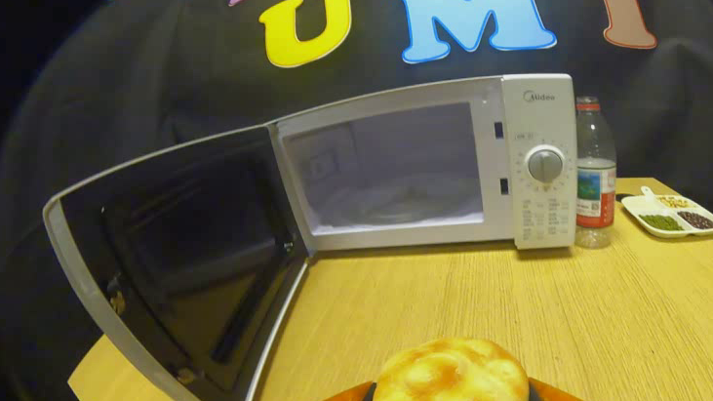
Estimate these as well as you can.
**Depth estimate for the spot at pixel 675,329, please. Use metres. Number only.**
0.157

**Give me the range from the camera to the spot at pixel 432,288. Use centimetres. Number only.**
34.6

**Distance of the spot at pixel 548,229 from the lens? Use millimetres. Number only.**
327

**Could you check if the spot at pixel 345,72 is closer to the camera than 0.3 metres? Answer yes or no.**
no

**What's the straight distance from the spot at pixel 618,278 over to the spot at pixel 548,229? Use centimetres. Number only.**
11.0

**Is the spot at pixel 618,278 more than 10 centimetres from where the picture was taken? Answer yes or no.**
yes

